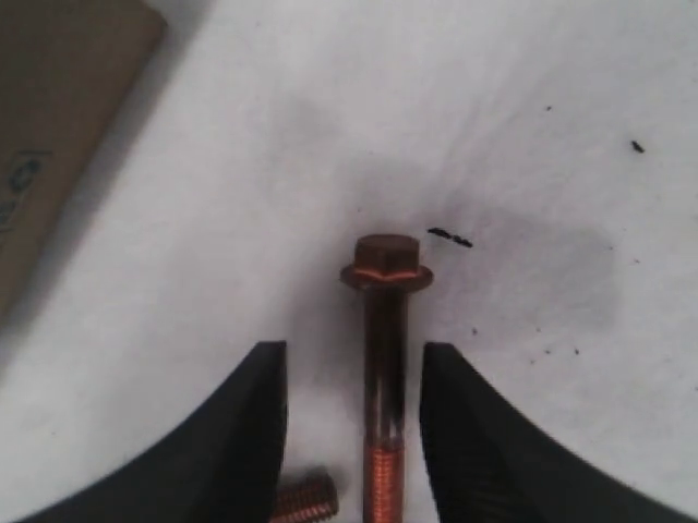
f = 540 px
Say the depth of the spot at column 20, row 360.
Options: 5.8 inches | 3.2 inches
5.8 inches
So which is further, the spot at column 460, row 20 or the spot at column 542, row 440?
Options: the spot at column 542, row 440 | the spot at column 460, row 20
the spot at column 460, row 20
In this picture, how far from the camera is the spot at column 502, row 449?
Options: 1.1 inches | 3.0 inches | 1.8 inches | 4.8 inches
3.0 inches
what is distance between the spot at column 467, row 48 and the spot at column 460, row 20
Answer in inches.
0.3 inches
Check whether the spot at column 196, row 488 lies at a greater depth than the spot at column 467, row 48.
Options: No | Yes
No
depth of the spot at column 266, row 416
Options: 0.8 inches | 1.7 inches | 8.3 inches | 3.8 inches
3.8 inches
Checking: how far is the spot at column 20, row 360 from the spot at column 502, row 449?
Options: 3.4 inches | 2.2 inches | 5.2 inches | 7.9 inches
5.2 inches
